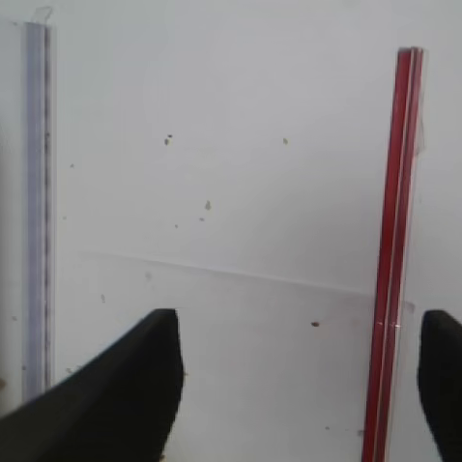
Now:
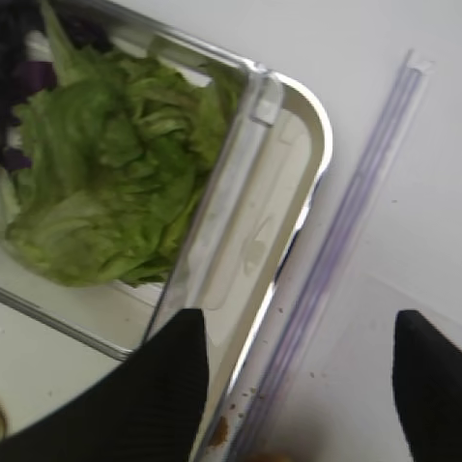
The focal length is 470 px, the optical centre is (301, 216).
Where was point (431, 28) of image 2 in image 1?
out of view
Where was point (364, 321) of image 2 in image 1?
[96, 298]
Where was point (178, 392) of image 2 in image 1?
on the gripper
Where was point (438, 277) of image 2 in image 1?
[145, 227]
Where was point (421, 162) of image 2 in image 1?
[80, 117]
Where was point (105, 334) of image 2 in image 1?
out of view
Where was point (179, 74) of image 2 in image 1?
out of view
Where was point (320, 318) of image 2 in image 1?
[54, 311]
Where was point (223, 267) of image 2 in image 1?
out of view
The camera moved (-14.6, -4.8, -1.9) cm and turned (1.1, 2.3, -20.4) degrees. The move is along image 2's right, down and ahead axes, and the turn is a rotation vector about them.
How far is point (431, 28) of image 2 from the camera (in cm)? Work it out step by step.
Same point in image 1: out of view, so can't triangulate
Depth by eye ≈ 22.7 cm
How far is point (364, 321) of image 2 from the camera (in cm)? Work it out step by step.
Same point in image 1: (96, 298)
Lens distortion: small
Without the rotation = (96, 298) rotated by (-1.1, -2.3, 20.4) degrees = (55, 227)
Disparity in x = 55 - 364 = -309 px
Pixels from centre = 55 - 301 = -246 px
Depth = (focal length * move right - pixels from centre * move ahead) / disparity = (470 * (-14.6) - (-246) * (-1.9)) / (-309) = (-6862 - 467.4) / (-309) = -7329.4 / (-309) = 23.7 cm
